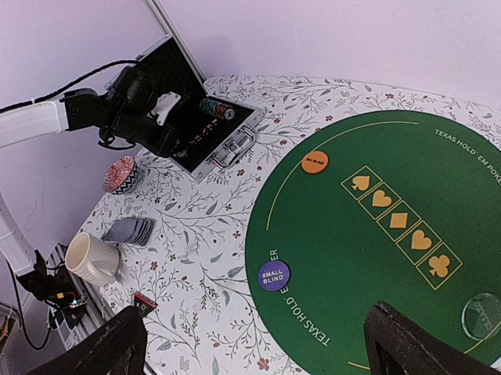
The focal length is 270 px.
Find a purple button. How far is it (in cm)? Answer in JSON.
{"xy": [274, 273], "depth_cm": 37.0}
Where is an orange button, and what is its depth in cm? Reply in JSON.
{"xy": [315, 162], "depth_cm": 46.3}
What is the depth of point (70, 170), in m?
0.654
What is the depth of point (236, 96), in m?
0.711
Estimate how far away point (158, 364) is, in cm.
34.7
